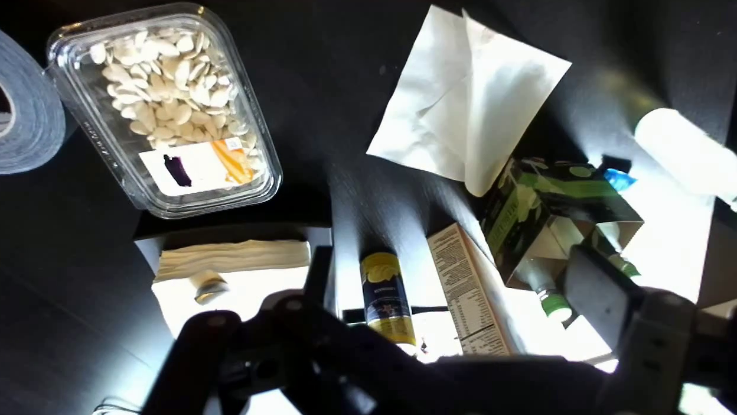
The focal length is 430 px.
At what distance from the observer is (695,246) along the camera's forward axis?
0.640 m

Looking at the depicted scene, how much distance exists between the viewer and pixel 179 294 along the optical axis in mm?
457

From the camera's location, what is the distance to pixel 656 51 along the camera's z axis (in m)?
0.439

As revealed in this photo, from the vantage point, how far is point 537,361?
0.314 ft

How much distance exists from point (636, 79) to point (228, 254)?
1.569 ft

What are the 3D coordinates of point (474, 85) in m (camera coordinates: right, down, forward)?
(0.097, -0.112, 0.396)

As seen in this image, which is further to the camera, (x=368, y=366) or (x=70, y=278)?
(x=70, y=278)

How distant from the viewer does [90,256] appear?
53.5 cm

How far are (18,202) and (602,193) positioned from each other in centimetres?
63.7

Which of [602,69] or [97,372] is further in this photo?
[97,372]

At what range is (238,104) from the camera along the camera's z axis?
1.212 feet

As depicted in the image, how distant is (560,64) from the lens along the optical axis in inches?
17.14

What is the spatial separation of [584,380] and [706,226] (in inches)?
26.91

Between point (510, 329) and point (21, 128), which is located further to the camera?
point (510, 329)

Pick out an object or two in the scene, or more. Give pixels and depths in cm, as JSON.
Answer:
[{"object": "yellow-blue can", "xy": [385, 291], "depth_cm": 52.4}]

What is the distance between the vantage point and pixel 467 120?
427mm

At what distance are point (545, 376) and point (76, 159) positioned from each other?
504mm

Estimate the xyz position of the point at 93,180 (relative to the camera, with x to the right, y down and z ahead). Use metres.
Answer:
(-0.297, -0.029, 0.470)
